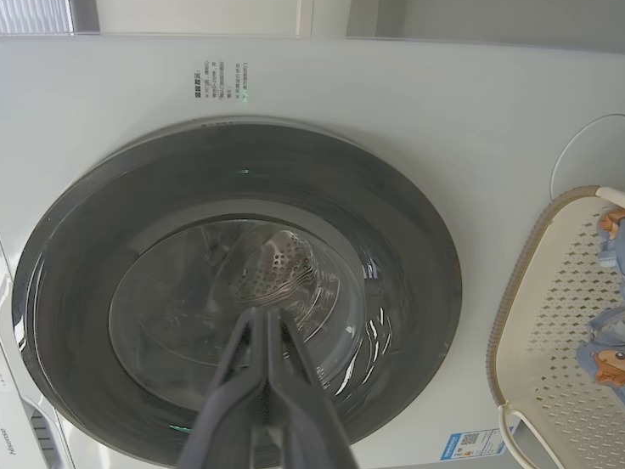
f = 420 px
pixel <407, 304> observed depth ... 46.4 cm.
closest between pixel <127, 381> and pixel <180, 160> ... Pixel <180, 160>.
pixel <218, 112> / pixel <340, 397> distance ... 37.5 cm.
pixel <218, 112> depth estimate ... 38.3 cm.
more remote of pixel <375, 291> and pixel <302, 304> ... Pixel <302, 304>.
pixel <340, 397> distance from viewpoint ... 53.3 cm.
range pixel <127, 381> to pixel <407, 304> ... 34.1 cm.
